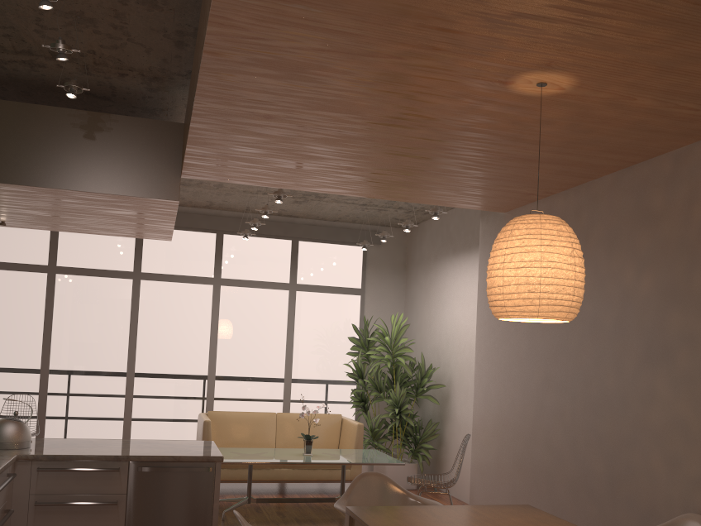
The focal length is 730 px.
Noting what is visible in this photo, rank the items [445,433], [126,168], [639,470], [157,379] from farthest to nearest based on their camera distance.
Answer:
1. [157,379]
2. [445,433]
3. [126,168]
4. [639,470]

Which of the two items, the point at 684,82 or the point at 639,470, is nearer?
the point at 684,82

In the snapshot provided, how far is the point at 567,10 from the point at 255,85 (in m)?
1.47

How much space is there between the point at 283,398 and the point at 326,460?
3.06m

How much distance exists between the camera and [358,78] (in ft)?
10.7

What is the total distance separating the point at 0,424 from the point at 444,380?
17.8 ft

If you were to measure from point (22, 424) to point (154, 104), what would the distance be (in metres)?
2.55

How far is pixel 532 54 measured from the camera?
293 centimetres

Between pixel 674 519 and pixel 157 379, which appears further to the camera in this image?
pixel 157 379

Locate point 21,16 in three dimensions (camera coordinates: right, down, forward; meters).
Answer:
(-1.87, -1.39, 4.28)

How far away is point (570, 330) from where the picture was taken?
4.90 m

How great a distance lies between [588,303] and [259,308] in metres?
5.81

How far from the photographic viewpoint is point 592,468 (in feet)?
14.8

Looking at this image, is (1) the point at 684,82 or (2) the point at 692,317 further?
(2) the point at 692,317

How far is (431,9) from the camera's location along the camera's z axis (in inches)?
103

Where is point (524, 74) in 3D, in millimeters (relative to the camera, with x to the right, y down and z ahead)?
(734, -793, 3128)

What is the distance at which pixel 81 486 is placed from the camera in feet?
14.1

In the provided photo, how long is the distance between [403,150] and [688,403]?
6.90ft

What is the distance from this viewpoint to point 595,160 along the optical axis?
437 centimetres

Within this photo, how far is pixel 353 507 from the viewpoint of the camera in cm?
359

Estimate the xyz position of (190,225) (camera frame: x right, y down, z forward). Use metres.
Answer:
(-2.10, -0.49, 9.66)

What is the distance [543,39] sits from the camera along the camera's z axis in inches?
110

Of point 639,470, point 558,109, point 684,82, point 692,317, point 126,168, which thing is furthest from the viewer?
point 126,168
